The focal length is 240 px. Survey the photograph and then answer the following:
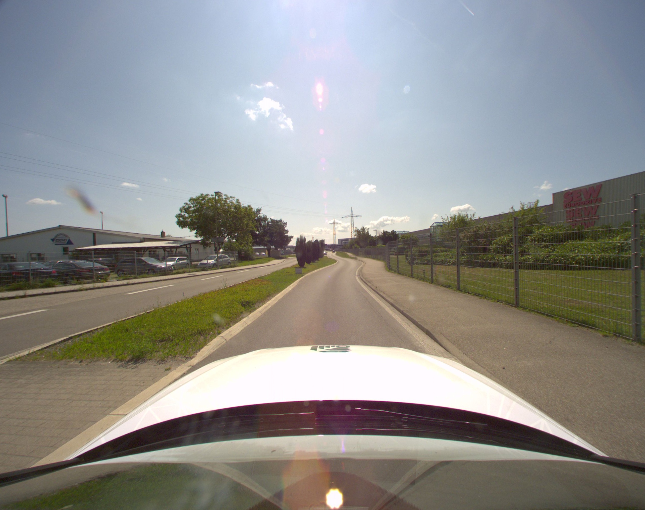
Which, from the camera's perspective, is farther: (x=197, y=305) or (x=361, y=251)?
(x=361, y=251)

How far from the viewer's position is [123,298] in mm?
9344

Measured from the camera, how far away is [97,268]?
15.2m

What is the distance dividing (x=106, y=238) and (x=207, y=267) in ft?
70.9

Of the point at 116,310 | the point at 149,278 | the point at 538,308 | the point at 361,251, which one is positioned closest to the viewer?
the point at 538,308

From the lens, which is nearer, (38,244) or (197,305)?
(197,305)

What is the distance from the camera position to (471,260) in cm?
1309

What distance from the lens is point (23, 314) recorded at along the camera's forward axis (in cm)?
682

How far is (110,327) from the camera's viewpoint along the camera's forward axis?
196 inches

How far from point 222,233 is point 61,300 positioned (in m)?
31.2

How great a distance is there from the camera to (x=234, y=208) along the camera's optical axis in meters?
36.6

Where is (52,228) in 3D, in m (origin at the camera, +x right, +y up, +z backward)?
(-38.18, 3.42, -33.58)

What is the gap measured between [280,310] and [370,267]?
653 inches

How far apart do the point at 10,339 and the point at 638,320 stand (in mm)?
11319

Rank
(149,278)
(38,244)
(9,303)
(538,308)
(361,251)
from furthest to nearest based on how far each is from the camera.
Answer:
(361,251), (38,244), (149,278), (9,303), (538,308)

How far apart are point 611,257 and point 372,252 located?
3850cm

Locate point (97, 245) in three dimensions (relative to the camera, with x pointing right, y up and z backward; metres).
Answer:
(-30.33, 1.06, -31.84)

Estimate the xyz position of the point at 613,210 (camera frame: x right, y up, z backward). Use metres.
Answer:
(48.73, 7.20, -41.07)

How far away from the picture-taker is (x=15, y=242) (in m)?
33.6

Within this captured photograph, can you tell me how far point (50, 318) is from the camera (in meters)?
6.17

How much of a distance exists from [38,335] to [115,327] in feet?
4.47

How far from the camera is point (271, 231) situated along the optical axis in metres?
60.2

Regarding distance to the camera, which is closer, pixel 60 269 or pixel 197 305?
pixel 197 305
